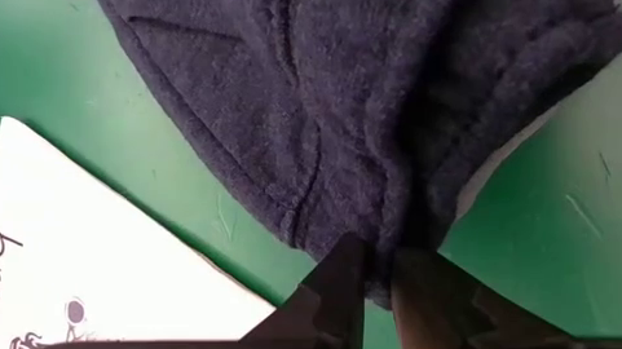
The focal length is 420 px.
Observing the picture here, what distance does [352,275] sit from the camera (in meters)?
0.08

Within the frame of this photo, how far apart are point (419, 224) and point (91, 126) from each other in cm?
22.2

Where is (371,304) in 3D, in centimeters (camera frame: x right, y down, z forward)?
(2.6, 5.6, 17.9)

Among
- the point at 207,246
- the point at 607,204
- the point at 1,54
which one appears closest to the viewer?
the point at 607,204

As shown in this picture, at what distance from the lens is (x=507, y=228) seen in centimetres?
15.4

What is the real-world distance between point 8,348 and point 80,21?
0.22 meters

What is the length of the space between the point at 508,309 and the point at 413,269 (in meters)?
0.02

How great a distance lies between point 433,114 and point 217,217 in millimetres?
139

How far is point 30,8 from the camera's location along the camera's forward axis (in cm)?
28.6

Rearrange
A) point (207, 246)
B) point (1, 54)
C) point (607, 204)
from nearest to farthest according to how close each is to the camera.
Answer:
point (607, 204) < point (207, 246) < point (1, 54)

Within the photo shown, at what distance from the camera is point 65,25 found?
0.27 meters

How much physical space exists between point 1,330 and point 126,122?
17.6 centimetres

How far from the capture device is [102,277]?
0.818 feet

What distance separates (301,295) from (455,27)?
0.225ft

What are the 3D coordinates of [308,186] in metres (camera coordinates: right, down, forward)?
(-0.001, 0.004, 0.139)

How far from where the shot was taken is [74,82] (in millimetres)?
266

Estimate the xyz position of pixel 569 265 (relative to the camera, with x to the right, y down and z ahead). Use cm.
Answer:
(9.3, 3.3, 14.4)

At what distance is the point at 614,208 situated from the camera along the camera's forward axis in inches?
5.45

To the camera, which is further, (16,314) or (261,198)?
(16,314)

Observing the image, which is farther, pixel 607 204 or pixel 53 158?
pixel 53 158

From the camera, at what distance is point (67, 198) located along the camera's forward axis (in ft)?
0.86

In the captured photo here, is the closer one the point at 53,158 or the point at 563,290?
the point at 563,290

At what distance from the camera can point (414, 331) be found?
0.274 feet
